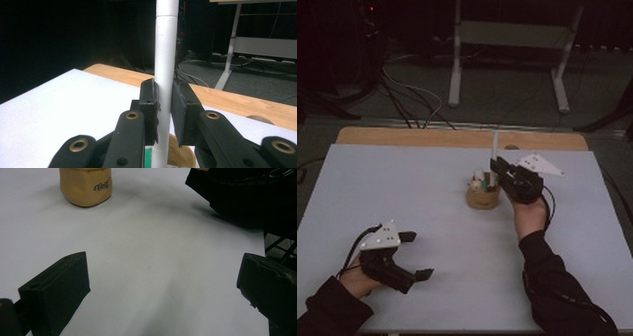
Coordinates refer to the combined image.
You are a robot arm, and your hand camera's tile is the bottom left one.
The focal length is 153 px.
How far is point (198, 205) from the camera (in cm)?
32.1
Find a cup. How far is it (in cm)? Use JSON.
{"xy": [85, 185], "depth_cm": 22.4}
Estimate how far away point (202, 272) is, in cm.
20.2
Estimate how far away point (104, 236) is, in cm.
21.6
